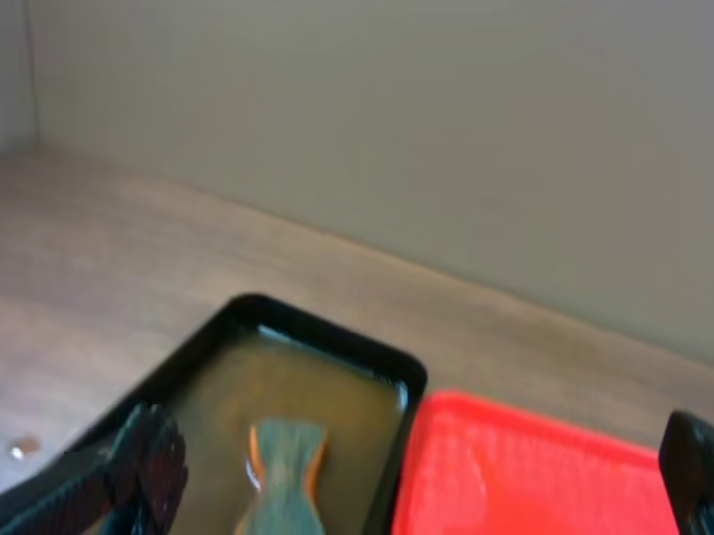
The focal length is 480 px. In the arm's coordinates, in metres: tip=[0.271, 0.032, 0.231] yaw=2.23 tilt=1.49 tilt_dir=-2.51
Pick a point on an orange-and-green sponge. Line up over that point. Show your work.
Orange-and-green sponge: at (286, 461)
Spot straight below the gripper: below the picture
Error right in the picture ≈ -0.026 m
Error up in the picture ≈ 0.141 m
Picture right, in the arm's axes = (cos(yaw), sin(yaw)) = (cos(2.23), sin(2.23)) = (-0.612, 0.790)
Picture up, in the arm's axes = (-sin(yaw), cos(yaw)) = (-0.790, -0.612)
Move = error right · picture right + error up · picture up = -0.026 · (-0.612, 0.790) + 0.141 · (-0.790, -0.612) = (-0.095, -0.107) m
Goal = tip + move = (0.271, 0.032) + (-0.095, -0.107) = (0.176, -0.075) m
Length of the move = √((-0.095)² + (-0.107)²) = 0.143 m
Lined up before the move (within 0.02 m)? 0.143 ≥ 0.02, so no
